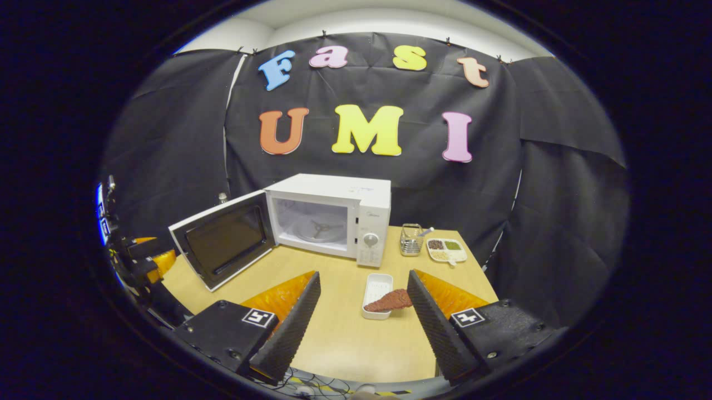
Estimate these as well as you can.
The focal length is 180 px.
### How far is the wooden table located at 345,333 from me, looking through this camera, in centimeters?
Approx. 30.1 cm

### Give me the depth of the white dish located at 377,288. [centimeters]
Approx. 44.4 cm

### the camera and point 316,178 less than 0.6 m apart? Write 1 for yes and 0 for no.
0

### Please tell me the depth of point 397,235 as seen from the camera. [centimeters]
Approx. 76.2 cm

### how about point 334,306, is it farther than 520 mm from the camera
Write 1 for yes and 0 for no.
0

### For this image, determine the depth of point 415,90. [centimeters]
Approx. 73.3 cm

